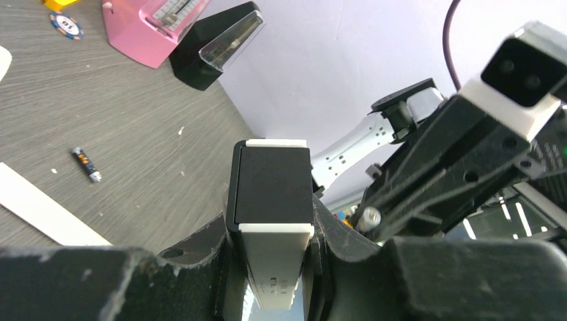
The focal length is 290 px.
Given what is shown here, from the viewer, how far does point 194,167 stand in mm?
495

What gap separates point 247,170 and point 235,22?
54.3 centimetres

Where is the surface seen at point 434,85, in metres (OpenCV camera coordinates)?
(0.275, -0.138, 0.523)

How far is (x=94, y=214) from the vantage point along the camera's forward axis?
30.4 cm

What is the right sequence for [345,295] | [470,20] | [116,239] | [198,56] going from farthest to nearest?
1. [470,20]
2. [198,56]
3. [116,239]
4. [345,295]

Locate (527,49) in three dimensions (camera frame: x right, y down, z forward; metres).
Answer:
(0.153, -0.070, 0.179)

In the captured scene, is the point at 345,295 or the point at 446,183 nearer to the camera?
the point at 345,295

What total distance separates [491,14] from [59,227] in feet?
2.888

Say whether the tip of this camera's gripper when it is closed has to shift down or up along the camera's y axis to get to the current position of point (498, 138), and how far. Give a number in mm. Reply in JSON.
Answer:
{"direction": "up", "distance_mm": 33}

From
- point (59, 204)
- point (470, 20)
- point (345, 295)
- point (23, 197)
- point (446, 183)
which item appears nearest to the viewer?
point (345, 295)

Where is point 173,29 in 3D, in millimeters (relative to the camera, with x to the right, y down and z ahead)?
(-184, -220, 480)

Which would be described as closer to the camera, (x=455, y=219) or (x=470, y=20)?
(x=455, y=219)

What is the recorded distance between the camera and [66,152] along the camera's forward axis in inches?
12.09

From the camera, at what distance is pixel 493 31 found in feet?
2.186

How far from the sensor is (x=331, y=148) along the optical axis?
0.549 metres

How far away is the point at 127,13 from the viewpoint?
441 mm

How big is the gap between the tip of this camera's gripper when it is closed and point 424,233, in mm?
131

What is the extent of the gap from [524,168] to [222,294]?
0.218 m

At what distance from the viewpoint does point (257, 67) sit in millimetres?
761

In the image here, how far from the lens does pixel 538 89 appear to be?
0.601ft

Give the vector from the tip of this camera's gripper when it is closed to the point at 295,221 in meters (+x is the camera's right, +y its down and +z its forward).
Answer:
(0.006, -0.003, -0.077)

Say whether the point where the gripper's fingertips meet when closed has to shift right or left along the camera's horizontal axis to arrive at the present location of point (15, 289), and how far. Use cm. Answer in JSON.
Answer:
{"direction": "left", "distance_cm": 2.6}

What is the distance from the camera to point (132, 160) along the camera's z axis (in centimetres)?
38.1

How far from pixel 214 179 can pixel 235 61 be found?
377 mm

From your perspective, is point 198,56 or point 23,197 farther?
point 198,56

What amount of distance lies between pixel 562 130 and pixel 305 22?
597mm

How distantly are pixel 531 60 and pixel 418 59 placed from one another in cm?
59.2
